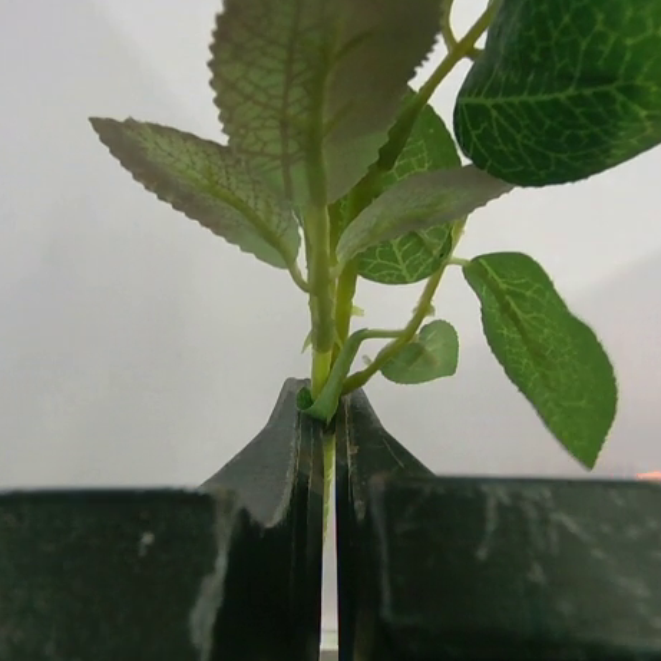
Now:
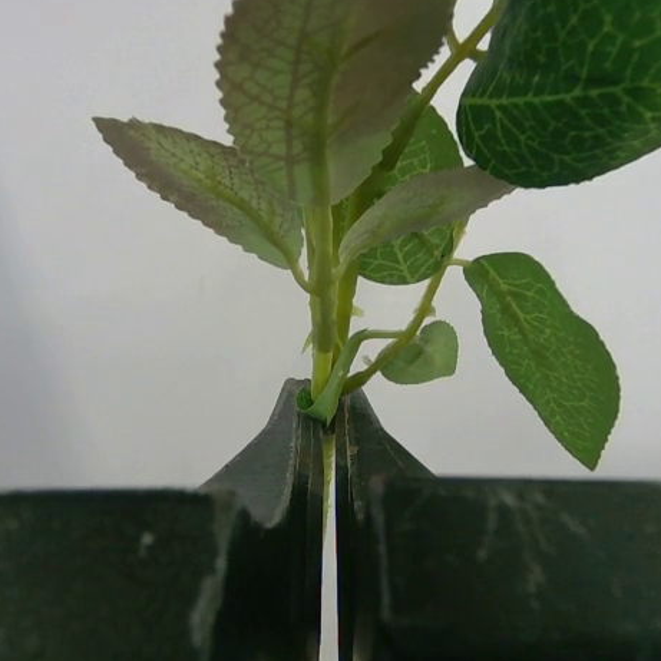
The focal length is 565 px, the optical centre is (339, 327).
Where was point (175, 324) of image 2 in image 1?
[21, 279]
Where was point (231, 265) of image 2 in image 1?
[78, 225]
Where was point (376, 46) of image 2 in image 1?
moved
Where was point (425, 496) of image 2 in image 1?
on the gripper
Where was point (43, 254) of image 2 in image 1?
out of view
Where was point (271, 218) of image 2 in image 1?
moved
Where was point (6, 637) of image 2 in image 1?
on the gripper
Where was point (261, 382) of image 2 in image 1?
[107, 330]
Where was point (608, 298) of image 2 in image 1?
hidden
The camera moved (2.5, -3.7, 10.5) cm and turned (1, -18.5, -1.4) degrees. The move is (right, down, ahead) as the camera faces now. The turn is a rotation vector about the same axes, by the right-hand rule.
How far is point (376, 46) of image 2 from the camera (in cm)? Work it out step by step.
In image 1: it moved, so can't triangulate
Estimated depth: about 7.8 cm
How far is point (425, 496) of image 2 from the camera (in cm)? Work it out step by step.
In image 1: it moves with the camera, so can't triangulate
Estimated depth: about 3.4 cm
